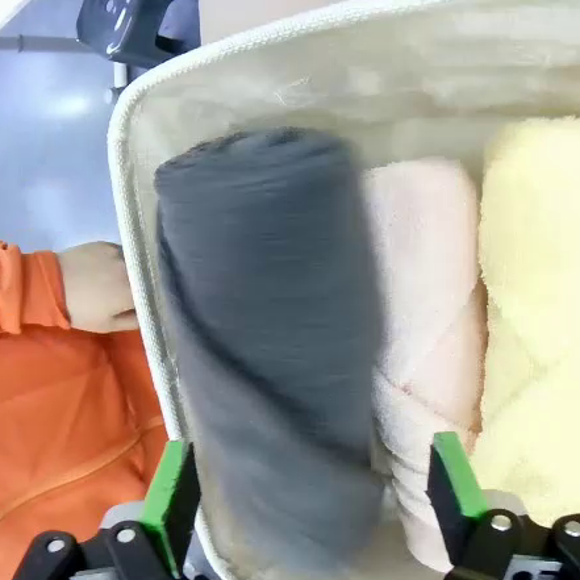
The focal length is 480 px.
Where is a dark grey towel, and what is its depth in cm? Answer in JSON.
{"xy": [268, 266], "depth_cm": 18.7}
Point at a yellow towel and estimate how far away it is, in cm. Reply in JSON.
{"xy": [575, 249], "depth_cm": 14.8}
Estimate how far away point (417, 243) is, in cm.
19.1
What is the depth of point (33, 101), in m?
1.70
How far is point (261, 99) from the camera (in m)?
0.20
